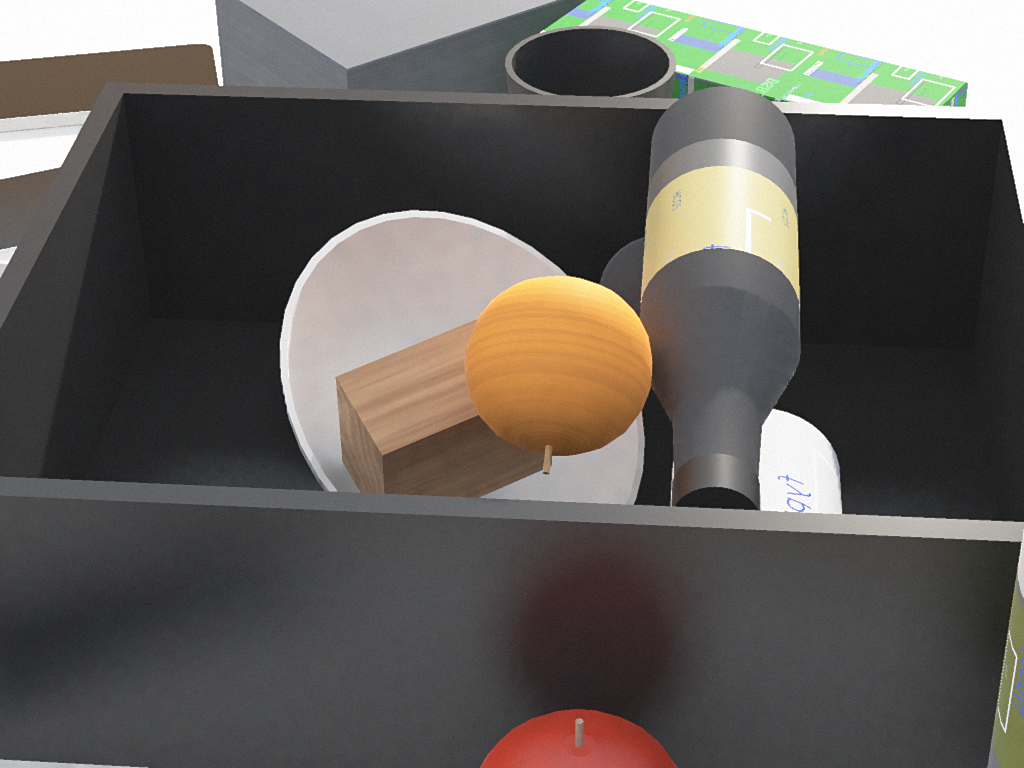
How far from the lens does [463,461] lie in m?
0.825

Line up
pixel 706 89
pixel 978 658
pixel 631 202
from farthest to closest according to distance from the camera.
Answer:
pixel 631 202, pixel 706 89, pixel 978 658

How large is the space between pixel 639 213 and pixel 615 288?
0.250 feet

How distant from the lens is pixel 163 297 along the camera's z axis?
101.6 cm

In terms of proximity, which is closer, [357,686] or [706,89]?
[357,686]

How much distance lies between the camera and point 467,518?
0.704 meters

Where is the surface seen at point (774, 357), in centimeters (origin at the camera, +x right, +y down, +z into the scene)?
(9.4, -0.9, 78.4)

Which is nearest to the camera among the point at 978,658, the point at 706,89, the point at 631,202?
the point at 978,658

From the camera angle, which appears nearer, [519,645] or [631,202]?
[519,645]

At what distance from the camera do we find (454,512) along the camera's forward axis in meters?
0.706

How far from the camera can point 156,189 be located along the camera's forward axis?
0.983 metres

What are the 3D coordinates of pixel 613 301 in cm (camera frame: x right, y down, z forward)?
(3.6, -2.9, 76.7)

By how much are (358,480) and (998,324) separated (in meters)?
0.278

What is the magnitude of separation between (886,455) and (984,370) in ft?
0.211

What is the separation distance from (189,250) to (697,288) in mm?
301

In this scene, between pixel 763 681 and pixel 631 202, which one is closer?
pixel 763 681

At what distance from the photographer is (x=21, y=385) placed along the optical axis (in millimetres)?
828

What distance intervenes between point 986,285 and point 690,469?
0.272 meters

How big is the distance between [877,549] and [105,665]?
0.267m

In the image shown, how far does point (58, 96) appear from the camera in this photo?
1202 millimetres

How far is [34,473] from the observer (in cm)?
84.9

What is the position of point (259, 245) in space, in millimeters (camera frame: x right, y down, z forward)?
(-115, -63, 995)

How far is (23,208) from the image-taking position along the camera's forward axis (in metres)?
1.100
